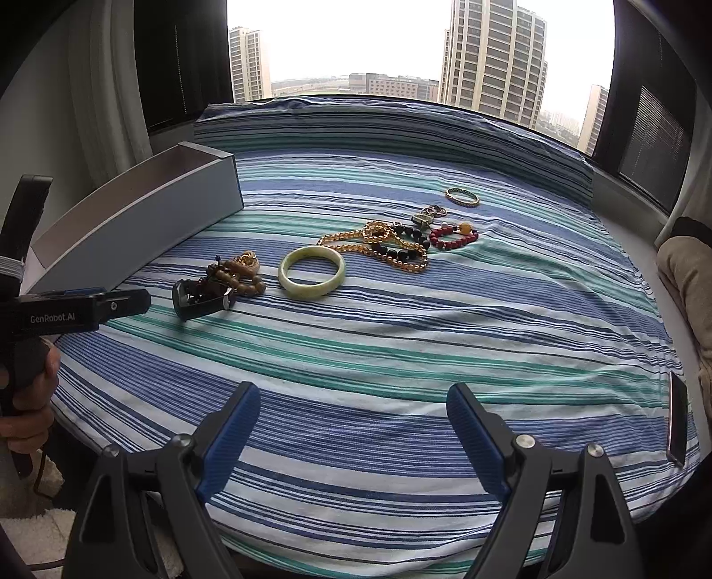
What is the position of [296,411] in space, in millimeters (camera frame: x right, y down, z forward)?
(-46, 84, 207)

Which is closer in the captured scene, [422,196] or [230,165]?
[230,165]

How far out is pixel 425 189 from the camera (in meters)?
0.46

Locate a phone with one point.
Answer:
(677, 418)

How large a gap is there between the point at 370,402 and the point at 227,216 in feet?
1.19

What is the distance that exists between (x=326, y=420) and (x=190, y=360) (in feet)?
0.48

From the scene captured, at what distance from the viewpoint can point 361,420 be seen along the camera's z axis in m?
0.20

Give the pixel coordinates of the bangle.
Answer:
[312,273]

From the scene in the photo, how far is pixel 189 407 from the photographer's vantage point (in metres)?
0.20

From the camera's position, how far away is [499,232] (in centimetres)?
37.3

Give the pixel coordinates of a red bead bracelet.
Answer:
(453, 238)

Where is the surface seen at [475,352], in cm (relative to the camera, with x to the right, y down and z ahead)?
(11.8, 4.3, 24.3)

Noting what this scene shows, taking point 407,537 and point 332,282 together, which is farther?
point 332,282

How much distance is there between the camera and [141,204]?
0.27 metres

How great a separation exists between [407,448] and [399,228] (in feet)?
0.90

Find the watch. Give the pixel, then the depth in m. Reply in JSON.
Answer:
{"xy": [201, 297], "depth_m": 0.267}

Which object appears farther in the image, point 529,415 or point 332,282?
point 332,282

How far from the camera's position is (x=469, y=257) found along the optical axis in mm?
330

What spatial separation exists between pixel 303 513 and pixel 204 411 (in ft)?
0.39

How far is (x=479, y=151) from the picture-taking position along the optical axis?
54.6cm

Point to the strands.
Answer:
(382, 246)

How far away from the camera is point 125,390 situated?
0.20m
